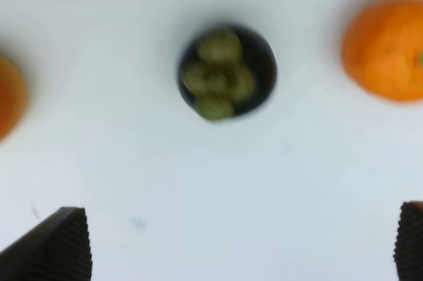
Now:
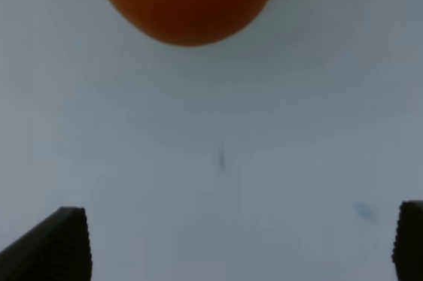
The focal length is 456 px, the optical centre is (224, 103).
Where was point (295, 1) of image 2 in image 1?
[60, 103]
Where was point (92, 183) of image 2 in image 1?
out of view
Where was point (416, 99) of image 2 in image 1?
[157, 146]
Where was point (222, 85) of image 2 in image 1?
[30, 163]
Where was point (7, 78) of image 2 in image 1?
out of view
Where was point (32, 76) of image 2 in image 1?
out of view
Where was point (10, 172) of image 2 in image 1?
out of view
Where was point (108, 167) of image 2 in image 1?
out of view
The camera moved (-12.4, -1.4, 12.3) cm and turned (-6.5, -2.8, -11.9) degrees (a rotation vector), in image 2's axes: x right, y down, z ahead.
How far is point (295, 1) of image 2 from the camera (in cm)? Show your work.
Same point in image 1: (60, 103)
Lens distortion: small
Without the rotation = (60, 103) rotated by (6.5, 2.8, 11.9) degrees = (92, 20)
Disparity in x = 92 - 295 = -203 px
Pixels from centre = 92 - 224 = -132 px
Depth = (focal length * move right - pixels from centre * move ahead) / disparity = (456 * (-12.4) - (-132) * 12.3) / (-203) = (-5654.4 - (-1623.6)) / (-203) = -4030.8 / (-203) = 19.9 cm
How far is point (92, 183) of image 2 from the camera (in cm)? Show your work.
Same point in image 1: out of view, so can't triangulate
Depth by eye ≈ 23.7 cm
